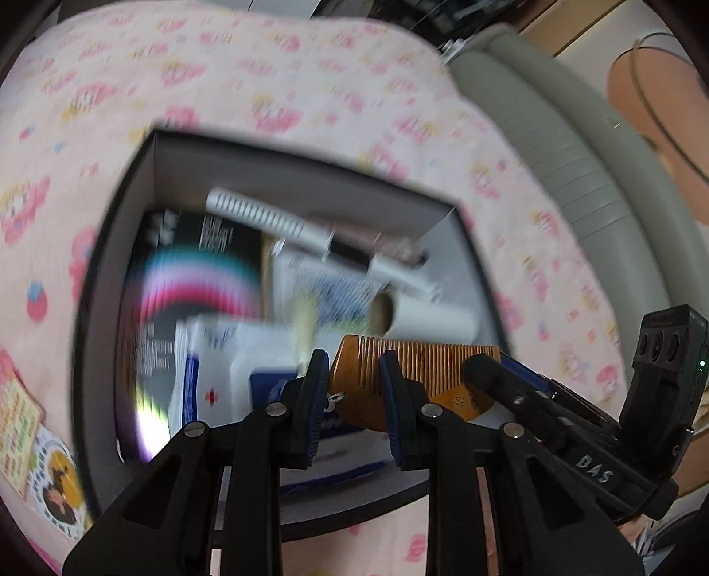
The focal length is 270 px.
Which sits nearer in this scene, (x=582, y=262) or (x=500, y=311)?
(x=500, y=311)

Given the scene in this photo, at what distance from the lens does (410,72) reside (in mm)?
620

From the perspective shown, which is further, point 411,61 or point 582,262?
point 411,61

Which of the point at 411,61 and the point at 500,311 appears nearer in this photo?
the point at 500,311

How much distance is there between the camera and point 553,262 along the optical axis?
441 mm

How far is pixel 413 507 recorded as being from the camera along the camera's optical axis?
19.3 centimetres

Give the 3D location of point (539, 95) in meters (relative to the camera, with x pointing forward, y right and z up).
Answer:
(0.610, 0.662, 0.688)

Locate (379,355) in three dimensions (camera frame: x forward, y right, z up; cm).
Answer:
(13.8, 1.4, -3.4)

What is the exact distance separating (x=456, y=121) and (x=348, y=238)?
1.609 ft

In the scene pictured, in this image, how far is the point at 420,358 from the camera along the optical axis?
0.464 ft

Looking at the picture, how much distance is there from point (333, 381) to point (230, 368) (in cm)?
5.5

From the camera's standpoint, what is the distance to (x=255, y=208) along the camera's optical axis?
20.5 cm

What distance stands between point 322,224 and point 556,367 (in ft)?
1.264

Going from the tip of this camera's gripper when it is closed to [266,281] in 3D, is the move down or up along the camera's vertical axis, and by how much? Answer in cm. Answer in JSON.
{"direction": "up", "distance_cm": 4.1}

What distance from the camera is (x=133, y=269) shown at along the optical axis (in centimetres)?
14.3

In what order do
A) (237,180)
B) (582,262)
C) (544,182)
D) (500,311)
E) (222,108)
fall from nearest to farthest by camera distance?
(237,180) → (500,311) → (222,108) → (582,262) → (544,182)

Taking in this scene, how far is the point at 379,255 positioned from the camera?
0.847 feet

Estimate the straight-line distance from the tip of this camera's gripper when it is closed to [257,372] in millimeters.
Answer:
54

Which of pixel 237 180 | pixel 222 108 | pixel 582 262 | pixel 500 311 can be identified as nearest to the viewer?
pixel 237 180

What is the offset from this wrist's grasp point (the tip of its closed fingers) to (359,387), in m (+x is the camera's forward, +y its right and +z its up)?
(0.003, 0.003, -0.015)

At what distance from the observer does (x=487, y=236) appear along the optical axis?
0.396 metres

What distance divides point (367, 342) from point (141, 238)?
0.175 m

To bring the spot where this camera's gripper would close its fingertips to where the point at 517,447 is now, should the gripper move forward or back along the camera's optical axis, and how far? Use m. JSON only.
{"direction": "back", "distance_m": 0.074}

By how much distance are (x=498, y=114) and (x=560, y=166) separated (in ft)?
0.996

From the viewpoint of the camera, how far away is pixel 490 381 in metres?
0.126

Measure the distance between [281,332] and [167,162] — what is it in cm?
15.3

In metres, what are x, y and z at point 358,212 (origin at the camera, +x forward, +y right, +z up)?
(0.251, 0.005, 0.073)
